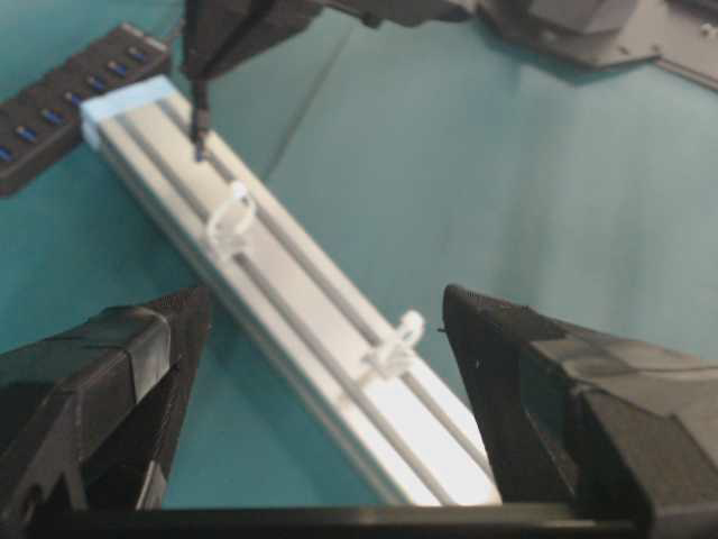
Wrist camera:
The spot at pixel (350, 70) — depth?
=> ~56 centimetres
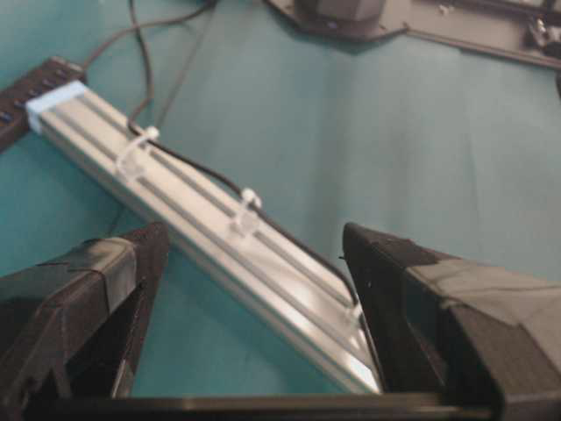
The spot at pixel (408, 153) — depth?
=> ~60 centimetres
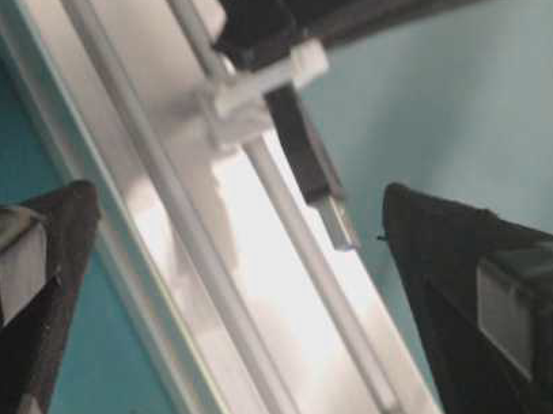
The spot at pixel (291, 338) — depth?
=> ~23 centimetres
